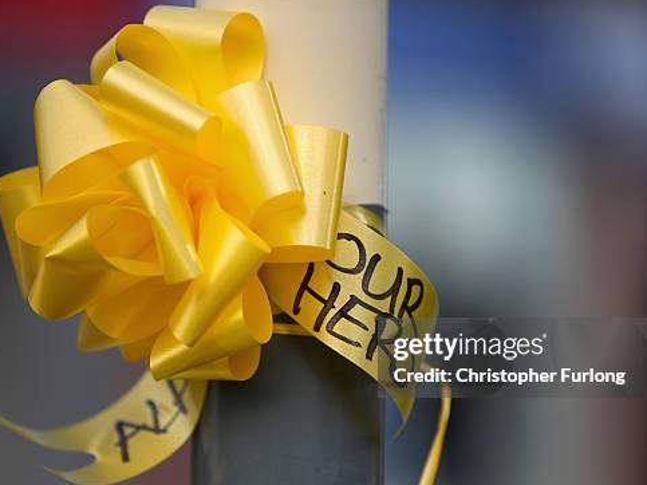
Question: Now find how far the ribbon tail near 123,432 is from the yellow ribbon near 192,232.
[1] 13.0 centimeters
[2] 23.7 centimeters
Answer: 1

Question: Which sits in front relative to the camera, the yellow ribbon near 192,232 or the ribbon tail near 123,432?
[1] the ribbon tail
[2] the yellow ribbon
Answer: 2

